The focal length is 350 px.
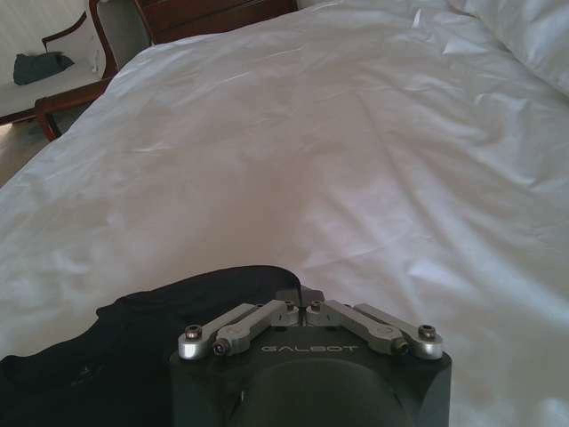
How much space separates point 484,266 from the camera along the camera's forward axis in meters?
0.31

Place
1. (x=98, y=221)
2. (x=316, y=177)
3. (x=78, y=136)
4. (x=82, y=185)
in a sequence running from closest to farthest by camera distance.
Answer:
(x=316, y=177) < (x=98, y=221) < (x=82, y=185) < (x=78, y=136)

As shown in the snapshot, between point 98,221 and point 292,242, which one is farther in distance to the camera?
point 98,221

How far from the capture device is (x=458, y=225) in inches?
13.62

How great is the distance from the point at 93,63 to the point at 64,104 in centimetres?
137.9

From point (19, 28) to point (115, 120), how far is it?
3.17 m

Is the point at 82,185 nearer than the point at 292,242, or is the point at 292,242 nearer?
the point at 292,242

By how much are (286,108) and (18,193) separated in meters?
0.57

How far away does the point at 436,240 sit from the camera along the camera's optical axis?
0.34m

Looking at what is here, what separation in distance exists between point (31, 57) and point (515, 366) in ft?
12.34

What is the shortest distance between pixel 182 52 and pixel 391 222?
3.333 ft

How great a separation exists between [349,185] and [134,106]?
0.66m

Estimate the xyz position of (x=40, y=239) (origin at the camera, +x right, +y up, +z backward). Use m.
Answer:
(-0.361, -0.037, -0.521)

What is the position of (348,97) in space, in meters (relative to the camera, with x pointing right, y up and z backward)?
(0.111, 0.194, -0.571)

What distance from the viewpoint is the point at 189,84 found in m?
0.87

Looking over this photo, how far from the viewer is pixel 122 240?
47.4 centimetres

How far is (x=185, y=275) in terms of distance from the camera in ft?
1.32

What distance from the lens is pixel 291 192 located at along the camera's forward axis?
1.476 ft

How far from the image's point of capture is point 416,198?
385 millimetres

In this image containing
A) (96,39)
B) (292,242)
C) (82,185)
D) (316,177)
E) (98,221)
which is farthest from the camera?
(96,39)

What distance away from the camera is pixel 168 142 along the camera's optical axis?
0.66 m

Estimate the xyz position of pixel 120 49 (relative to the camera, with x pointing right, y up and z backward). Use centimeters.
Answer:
(-115.5, 120.1, -250.2)

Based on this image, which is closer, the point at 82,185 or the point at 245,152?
the point at 245,152
